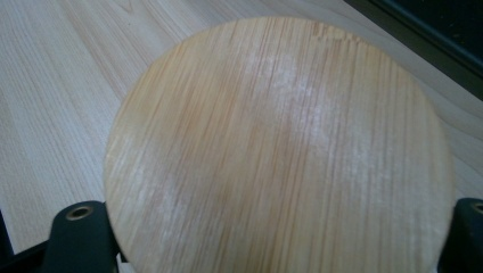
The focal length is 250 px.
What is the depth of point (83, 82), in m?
0.17
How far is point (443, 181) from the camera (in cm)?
4.1
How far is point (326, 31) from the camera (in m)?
0.06
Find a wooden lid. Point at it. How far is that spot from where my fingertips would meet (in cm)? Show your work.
Where the fingertips would meet: at (260, 150), depth ≈ 11.2 cm
Wooden lid: at (279, 154), depth ≈ 4.4 cm
Ahead = object depth - fingertip depth = 4.4 - 11.2 = -6.8 cm
Right of the fingertips ≈ -0.2 cm
Down from the fingertips ≈ -0.3 cm
Total distance = √(ahead² + right² + down²) = √((-6.8)² + (-0.2)² + (-0.3)²) = 6.8 cm
